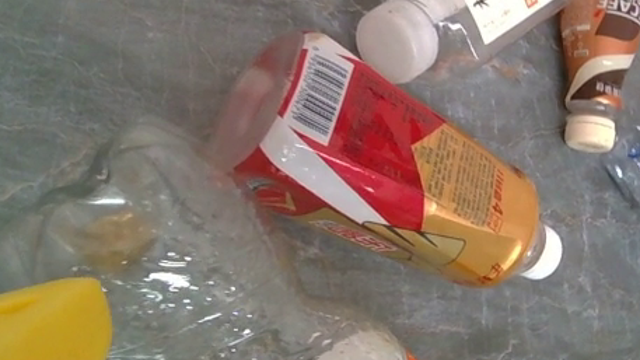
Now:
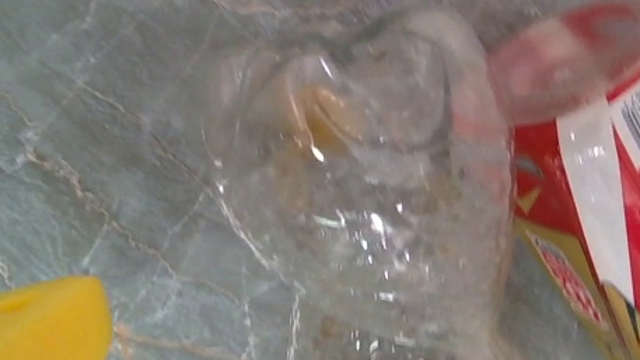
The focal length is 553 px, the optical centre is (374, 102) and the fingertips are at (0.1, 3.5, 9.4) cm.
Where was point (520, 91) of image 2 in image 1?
[239, 136]
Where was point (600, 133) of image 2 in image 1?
[288, 138]
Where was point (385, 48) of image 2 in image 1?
[108, 170]
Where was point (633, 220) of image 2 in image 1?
[346, 175]
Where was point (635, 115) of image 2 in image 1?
[304, 115]
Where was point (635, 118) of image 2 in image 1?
[305, 117]
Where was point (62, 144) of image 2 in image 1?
out of view
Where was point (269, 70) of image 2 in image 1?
[39, 229]
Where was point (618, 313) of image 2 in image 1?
[387, 235]
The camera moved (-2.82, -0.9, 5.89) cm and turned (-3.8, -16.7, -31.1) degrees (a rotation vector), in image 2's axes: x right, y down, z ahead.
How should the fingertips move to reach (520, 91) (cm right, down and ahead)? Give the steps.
In image 1: (239, 136)
Lens distortion: small
With the camera's turn undone = (239, 136) rotated by (3.8, 16.7, 31.1) degrees = (407, 70)
Parallax in x = 407 - 520 = -113 px
Pixels from centre = 407 - 374 = 33 px
Depth = (focal length · move right - pixels from centre · move ahead) / parallax = (553 · (-2.82) - 33 · 5.89) / (-113) = (-1559.46 - 194.37) / (-113) = -1753.83 / (-113) = 15.5 cm
Right of the camera = (x - centre x) · depth / focal length = (520 - 374) · 15.5 / 553 = 4.1 cm
Down from the camera = (y - centre y) · depth / focal length = (91 - 102) · 15.5 / 553 = -0.3 cm
Offset = (right, down, depth) - fingertips = (4.1, -0.3, 15.5) - (0.1, 3.5, 9.4) = (4.0, -3.8, 6.1) cm
Is that point where the fingertips would close? no
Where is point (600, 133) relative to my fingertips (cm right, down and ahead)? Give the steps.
In image 1: (288, 138)
Lens distortion: small
With the camera's turn undone = (288, 138) rotated by (3.8, 16.7, 31.1) degrees = (446, 96)
Parallax in x = 446 - 600 = -154 px
Pixels from centre = 446 - 374 = 72 px
Depth = (focal length · move right - pixels from centre · move ahead) / parallax = (553 · (-2.82) - 72 · 5.89) / (-154) = (-1559.46 - 424.08) / (-154) = -1983.54 / (-154) = 12.9 cm
Right of the camera = (x - centre x) · depth / focal length = (600 - 374) · 12.9 / 553 = 5.3 cm
Down from the camera = (y - centre y) · depth / focal length = (133 - 102) · 12.9 / 553 = 0.7 cm
Offset = (right, down, depth) - fingertips = (5.3, 0.7, 12.9) - (0.1, 3.5, 9.4) = (5.2, -2.8, 3.5) cm
Is that point where the fingertips would close? no
